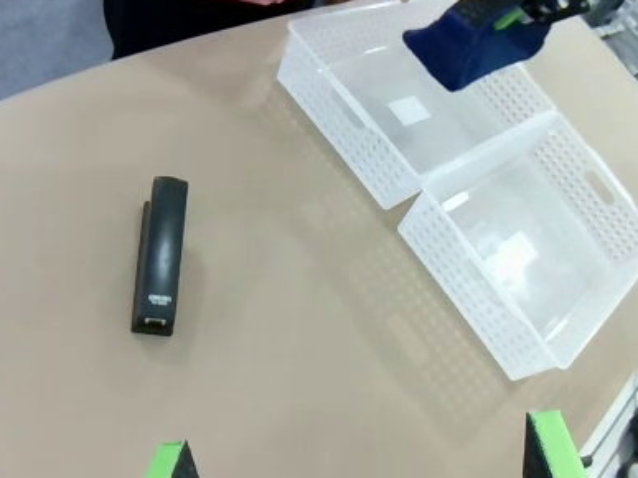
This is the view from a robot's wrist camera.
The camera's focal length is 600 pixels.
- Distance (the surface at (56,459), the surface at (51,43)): 1675 millimetres
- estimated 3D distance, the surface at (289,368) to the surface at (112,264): 167 millimetres
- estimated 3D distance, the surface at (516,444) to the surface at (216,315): 306 millimetres
